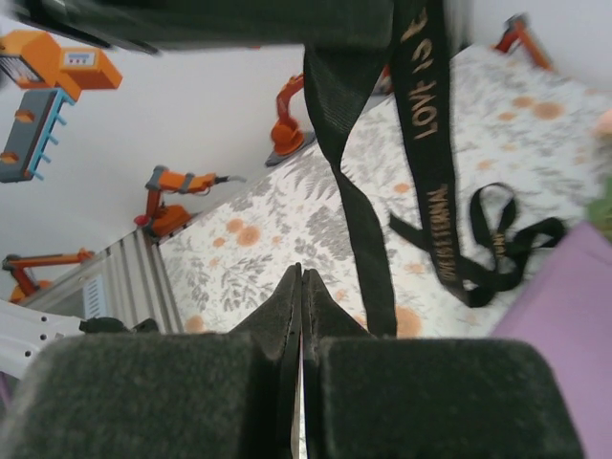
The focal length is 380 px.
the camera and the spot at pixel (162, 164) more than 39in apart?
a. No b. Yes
a.
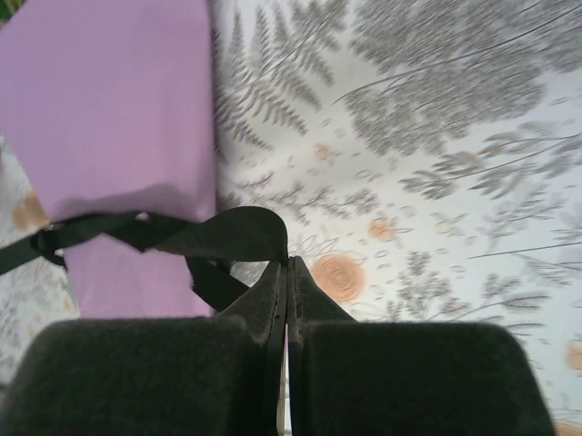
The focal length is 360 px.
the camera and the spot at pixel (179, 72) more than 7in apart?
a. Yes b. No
a.
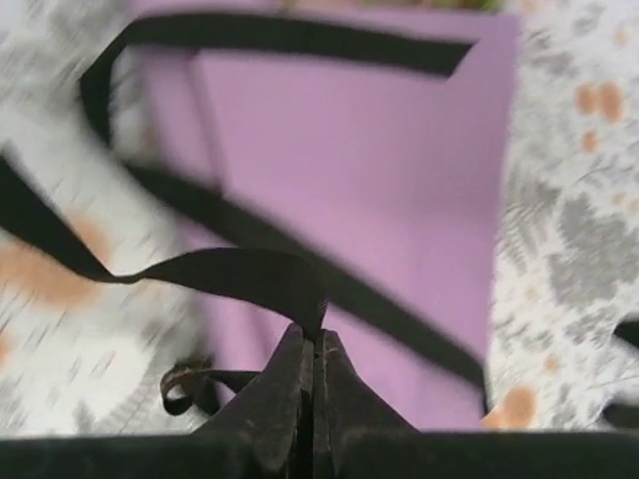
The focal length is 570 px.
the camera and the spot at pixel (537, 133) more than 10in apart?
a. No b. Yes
b.
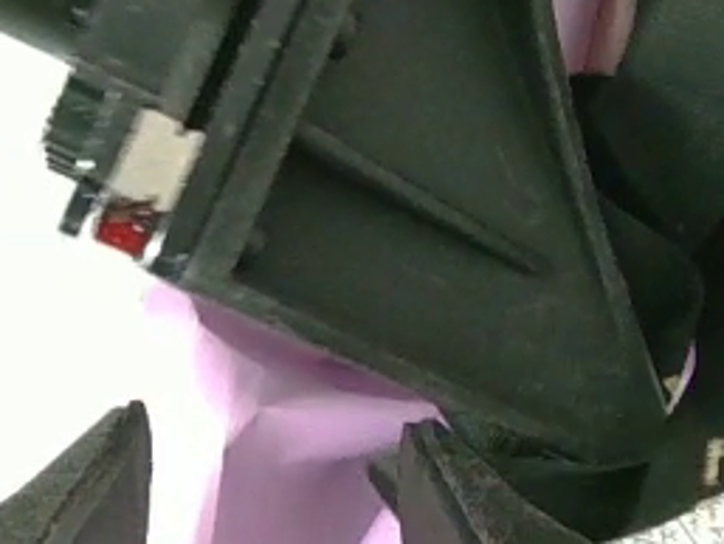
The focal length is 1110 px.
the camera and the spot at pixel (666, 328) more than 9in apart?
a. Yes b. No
b.
